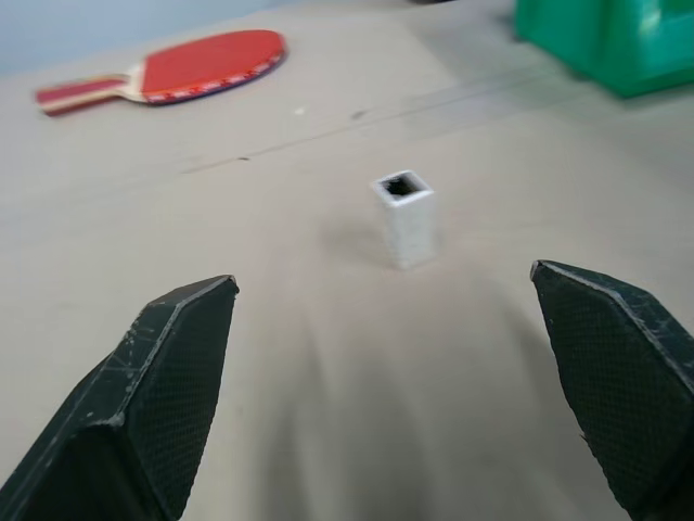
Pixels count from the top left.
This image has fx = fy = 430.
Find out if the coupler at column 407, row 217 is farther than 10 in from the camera no
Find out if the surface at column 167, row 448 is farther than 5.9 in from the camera no
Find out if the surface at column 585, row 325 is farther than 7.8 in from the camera no
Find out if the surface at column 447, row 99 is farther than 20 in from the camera no
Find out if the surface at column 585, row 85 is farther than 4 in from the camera yes
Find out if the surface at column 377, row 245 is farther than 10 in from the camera no
